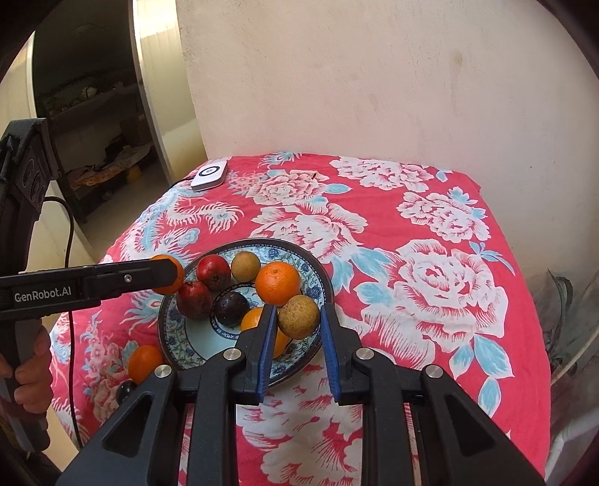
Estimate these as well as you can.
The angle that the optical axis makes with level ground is 41 deg.
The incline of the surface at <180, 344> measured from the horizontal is 23 deg.
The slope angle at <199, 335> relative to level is 2 deg.
